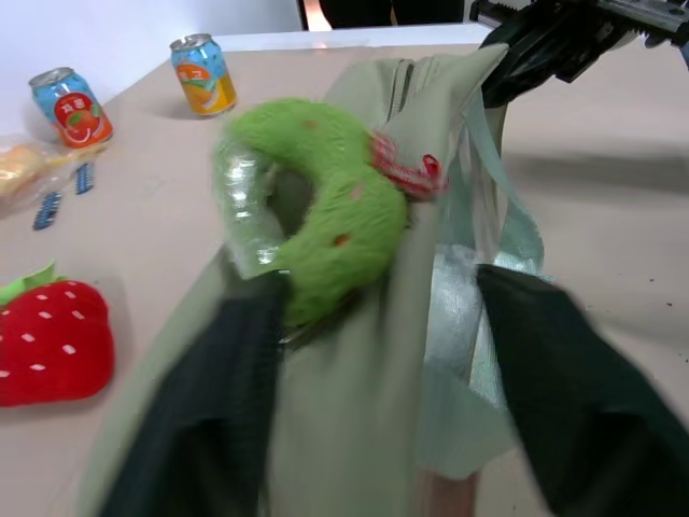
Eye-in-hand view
depth of pixel x=382, y=175
A. 122 millimeters
B. 60 millimeters
C. 250 millimeters
D. 29 millimeters
A
Calculate the distance from the keychain seen at x=324, y=206 to pixel x=250, y=336.
A. 52 millimeters
B. 95 millimeters
A
Pixel x=116, y=93 and the keychain seen at x=324, y=206: which is further from the camera?
A. pixel x=116, y=93
B. the keychain seen at x=324, y=206
A
how much deeper in the frame is pixel x=71, y=200 than pixel x=250, y=336
A. 375 millimeters
B. 1490 millimeters
C. 940 millimeters
D. 594 millimeters
A
Pixel x=116, y=344 to pixel x=382, y=175, how far?
A. 511 millimeters
B. 264 millimeters
B
Which is nearer to us in this shot, pixel x=498, y=283 or pixel x=116, y=344?
A. pixel x=116, y=344
B. pixel x=498, y=283
B
